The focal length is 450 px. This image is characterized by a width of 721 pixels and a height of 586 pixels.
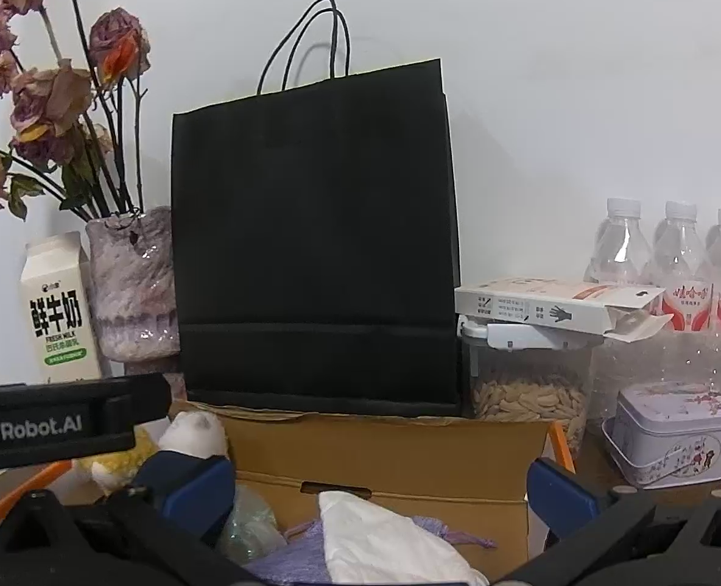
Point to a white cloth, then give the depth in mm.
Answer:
(381, 542), 176 mm

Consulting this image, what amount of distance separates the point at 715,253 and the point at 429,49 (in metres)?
0.34

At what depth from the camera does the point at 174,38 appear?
47.0 cm

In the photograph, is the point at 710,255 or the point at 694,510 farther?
the point at 710,255

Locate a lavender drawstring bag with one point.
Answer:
(290, 566)

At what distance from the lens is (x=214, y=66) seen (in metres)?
0.46

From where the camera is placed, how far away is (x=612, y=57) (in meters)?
0.35

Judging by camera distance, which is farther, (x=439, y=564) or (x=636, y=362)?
(x=636, y=362)

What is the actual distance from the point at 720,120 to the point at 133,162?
2.166 feet

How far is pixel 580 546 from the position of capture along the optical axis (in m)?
0.06

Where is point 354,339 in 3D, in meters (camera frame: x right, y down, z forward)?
(-0.005, 0.036, 0.351)

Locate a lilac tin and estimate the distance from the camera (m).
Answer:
(676, 432), 0.267 m

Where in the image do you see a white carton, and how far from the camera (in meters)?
(552, 304), 0.295 meters

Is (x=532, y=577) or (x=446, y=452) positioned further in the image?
(x=446, y=452)

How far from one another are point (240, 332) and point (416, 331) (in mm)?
153

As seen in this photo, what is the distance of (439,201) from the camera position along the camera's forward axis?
310mm

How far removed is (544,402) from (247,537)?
24.2cm

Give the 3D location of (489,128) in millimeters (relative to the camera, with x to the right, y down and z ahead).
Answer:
(121, -161, 403)

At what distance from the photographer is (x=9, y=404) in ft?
0.32

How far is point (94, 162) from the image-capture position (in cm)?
37.9

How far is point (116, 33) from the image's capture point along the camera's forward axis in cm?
28.6
